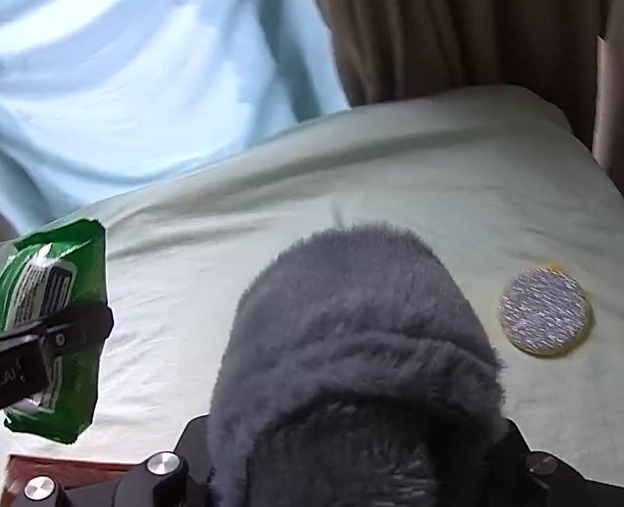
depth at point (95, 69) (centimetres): 83.5
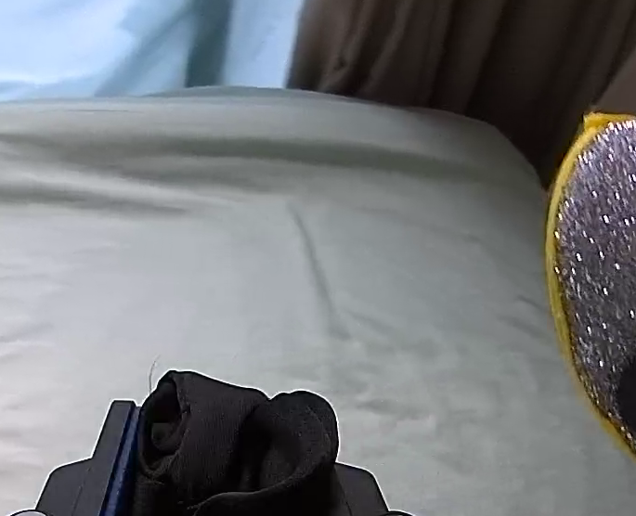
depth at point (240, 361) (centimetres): 49.5
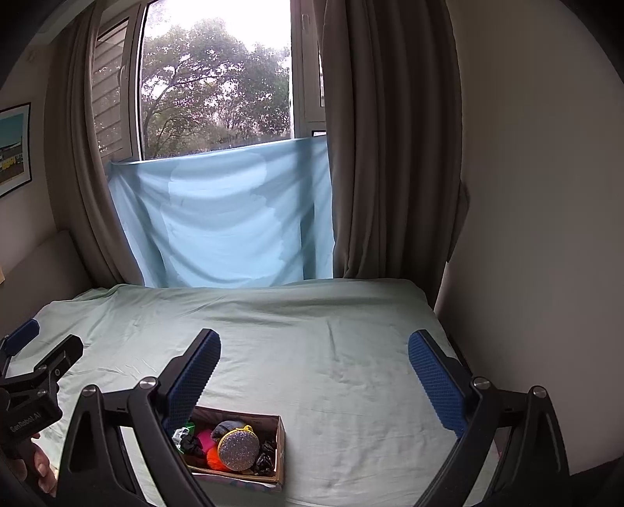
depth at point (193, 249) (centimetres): 107.9
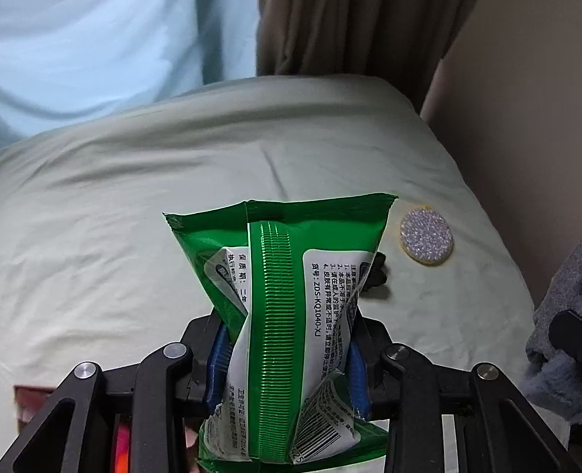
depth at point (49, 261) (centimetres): 40.7
